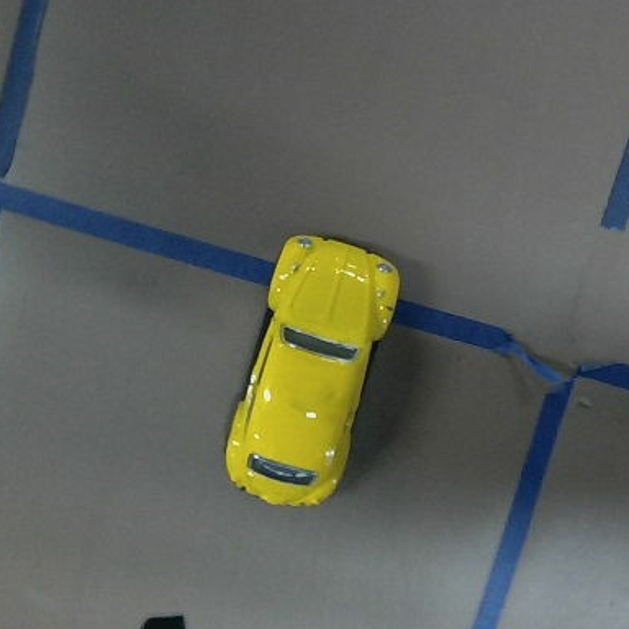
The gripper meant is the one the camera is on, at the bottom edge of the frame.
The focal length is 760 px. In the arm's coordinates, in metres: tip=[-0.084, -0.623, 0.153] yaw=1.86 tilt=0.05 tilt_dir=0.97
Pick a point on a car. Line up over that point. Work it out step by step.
Car: pixel (334, 290)
Going straight down, the gripper lands at: (381, 435)
Gap right in the picture ≈ -0.018 m
Gap up in the picture ≈ 0.063 m
Picture right, in the arm's axes = (cos(yaw), sin(yaw)) = (cos(1.86), sin(1.86)) = (-0.285, 0.958)
Picture up, in the arm's axes = (-sin(yaw), cos(yaw)) = (-0.958, -0.285)
Move = gap right · picture right + gap up · picture up = -0.018 · (-0.285, 0.958) + 0.063 · (-0.958, -0.285) = (-0.055, -0.035) m
Goal = tip + move = (-0.084, -0.623) + (-0.055, -0.035) = (-0.139, -0.658) m
Distance to move = √((-0.055)² + (-0.035)²) = 0.065 m
Lined up before the move (within 0.02 m)? 0.065 ≥ 0.02, so no
